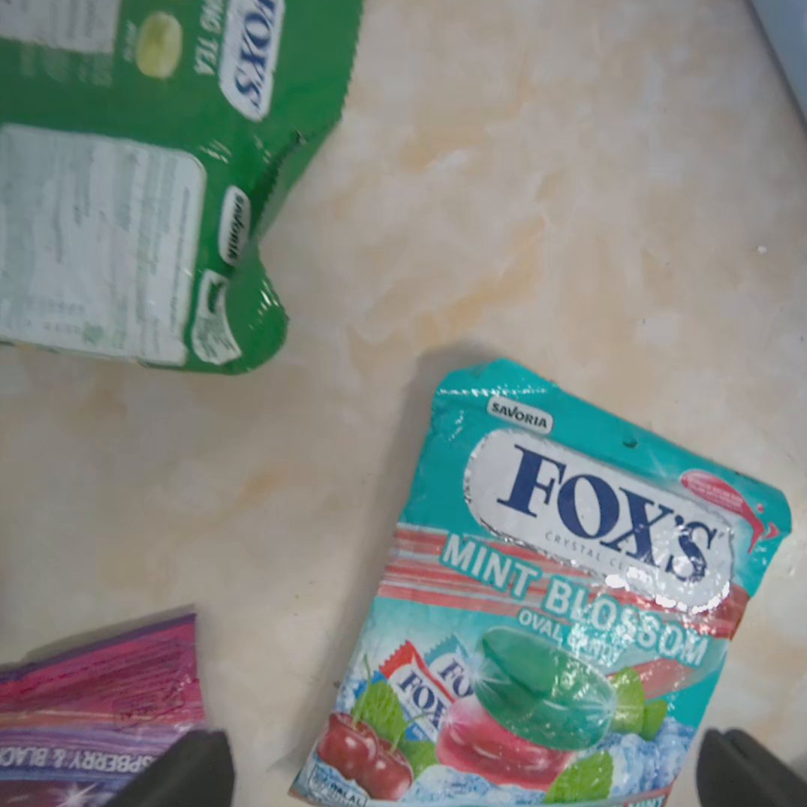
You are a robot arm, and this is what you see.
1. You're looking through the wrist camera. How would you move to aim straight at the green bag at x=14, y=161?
12.4 cm to the left and 9.4 cm up, then it's aligned.
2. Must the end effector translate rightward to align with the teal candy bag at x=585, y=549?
Yes
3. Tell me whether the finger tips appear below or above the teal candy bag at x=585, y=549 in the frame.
The finger tips appear below the teal candy bag at x=585, y=549 in the frame.
